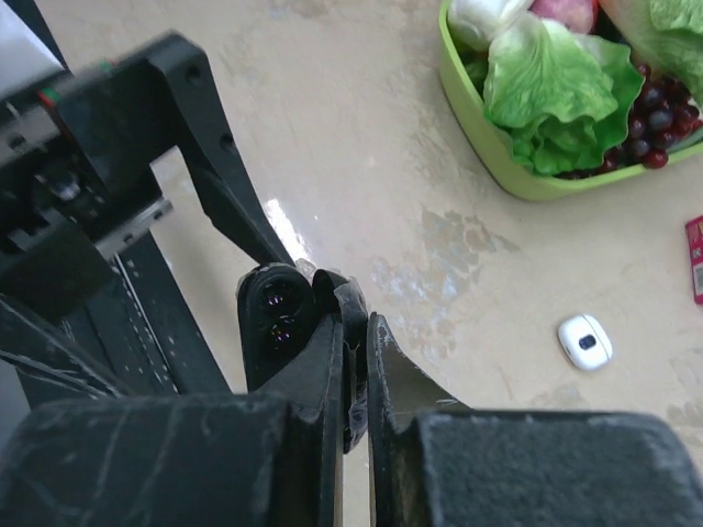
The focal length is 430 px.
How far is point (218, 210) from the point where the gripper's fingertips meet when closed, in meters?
0.112

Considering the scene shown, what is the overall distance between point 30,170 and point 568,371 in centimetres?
46.5

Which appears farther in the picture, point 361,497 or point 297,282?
point 361,497

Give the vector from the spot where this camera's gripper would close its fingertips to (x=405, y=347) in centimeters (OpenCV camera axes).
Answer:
(4.7, 5.9, 28.1)

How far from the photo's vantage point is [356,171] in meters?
0.489

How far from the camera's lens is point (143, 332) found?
402mm

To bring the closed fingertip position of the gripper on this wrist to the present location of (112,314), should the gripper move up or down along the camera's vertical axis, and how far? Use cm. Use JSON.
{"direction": "down", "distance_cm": 2.4}

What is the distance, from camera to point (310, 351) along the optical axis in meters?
0.105

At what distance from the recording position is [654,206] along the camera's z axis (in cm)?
52.6

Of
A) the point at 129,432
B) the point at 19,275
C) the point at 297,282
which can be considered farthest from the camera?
the point at 19,275

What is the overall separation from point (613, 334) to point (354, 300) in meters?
0.434

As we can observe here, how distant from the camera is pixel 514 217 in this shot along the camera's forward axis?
49.5 centimetres

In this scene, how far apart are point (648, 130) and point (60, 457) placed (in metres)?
0.514

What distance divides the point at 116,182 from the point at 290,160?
1.003 feet

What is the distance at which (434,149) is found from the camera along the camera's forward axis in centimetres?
51.2

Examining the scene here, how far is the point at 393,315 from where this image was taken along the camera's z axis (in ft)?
1.442

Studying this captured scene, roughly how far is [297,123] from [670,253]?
466mm

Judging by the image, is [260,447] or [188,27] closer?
[260,447]

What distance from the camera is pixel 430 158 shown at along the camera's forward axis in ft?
1.663

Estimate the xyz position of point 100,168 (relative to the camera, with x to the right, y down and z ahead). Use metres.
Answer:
(-0.110, -0.043, 0.180)

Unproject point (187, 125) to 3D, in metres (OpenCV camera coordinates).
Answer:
(-0.073, -0.061, 0.182)

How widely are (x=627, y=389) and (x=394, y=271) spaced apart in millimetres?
272

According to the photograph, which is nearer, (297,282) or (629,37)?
(297,282)

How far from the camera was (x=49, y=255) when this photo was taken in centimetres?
18.5

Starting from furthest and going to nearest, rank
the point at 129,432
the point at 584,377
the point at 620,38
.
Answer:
the point at 620,38, the point at 584,377, the point at 129,432

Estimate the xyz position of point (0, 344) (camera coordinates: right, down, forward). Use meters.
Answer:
(-0.130, 0.027, 0.154)

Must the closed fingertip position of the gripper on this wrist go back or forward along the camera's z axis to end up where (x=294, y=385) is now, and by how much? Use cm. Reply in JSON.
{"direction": "back", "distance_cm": 6.6}
